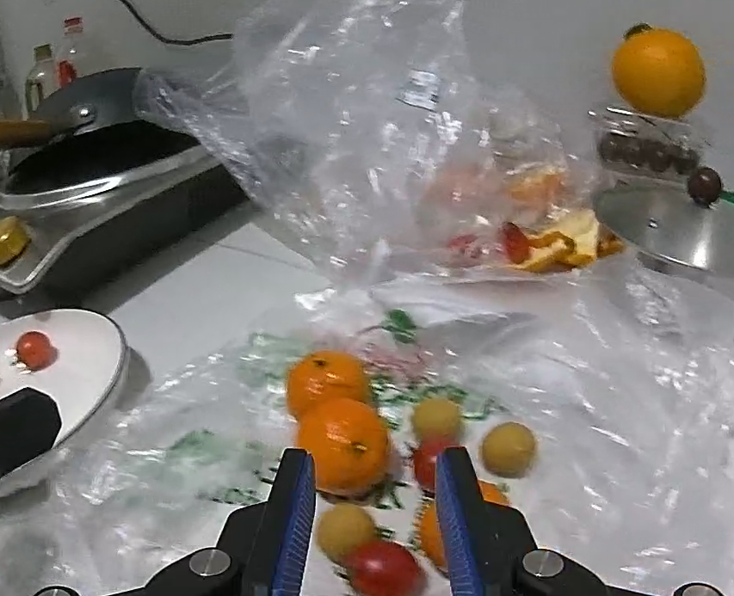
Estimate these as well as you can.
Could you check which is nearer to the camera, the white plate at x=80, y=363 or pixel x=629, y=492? pixel x=629, y=492
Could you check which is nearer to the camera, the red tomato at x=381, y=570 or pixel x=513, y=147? red tomato at x=381, y=570
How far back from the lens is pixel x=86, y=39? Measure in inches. 28.8
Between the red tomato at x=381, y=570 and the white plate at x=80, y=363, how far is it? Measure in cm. 26.0
